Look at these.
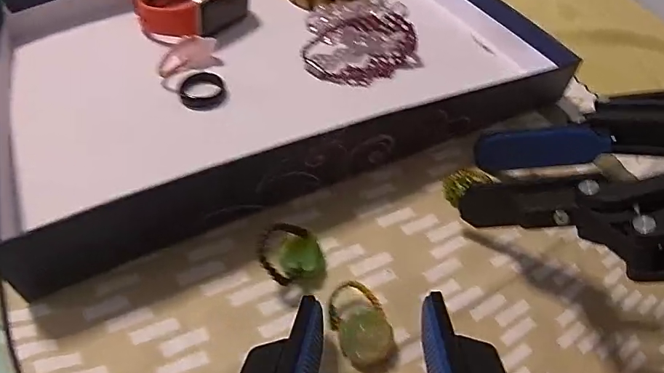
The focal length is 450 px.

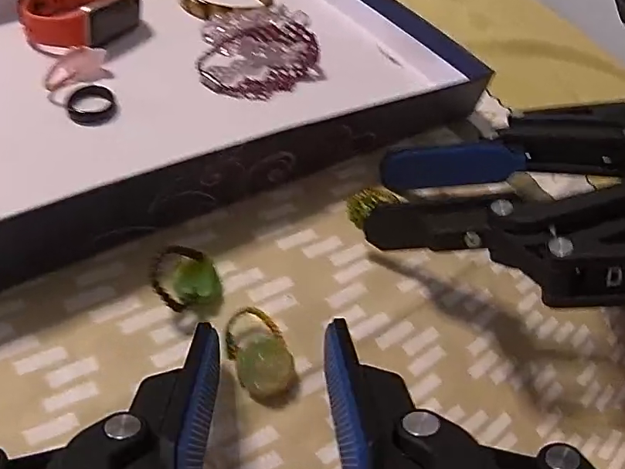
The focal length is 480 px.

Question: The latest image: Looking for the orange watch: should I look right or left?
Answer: left

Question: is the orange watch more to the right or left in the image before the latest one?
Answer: left

